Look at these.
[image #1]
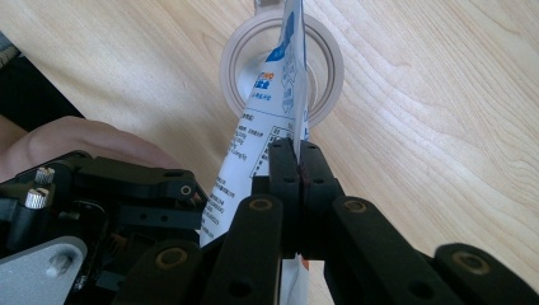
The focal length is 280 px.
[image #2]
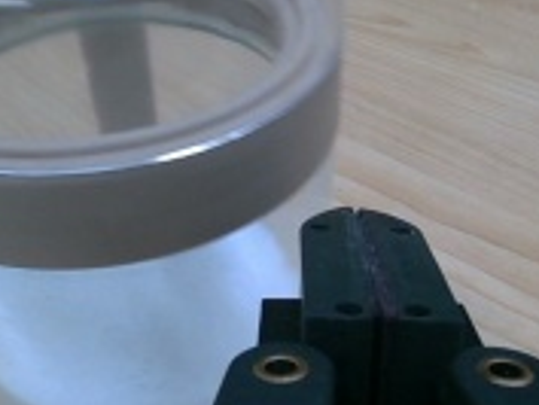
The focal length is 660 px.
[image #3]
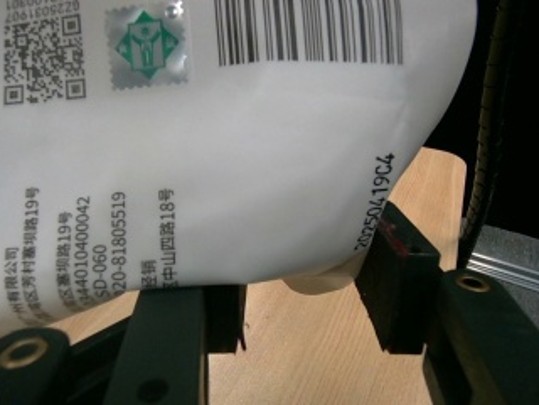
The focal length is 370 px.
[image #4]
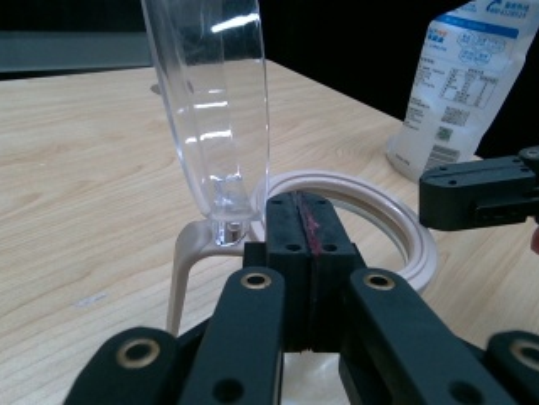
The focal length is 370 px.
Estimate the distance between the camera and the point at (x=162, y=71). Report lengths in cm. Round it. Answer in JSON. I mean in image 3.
{"result_cm": 6}
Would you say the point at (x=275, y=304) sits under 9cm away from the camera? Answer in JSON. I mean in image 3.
{"result": false}
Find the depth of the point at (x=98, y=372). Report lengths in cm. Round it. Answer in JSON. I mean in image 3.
{"result_cm": 6}
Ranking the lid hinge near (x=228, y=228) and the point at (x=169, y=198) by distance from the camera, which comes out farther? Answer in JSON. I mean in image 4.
{"result": "point at (x=169, y=198)"}
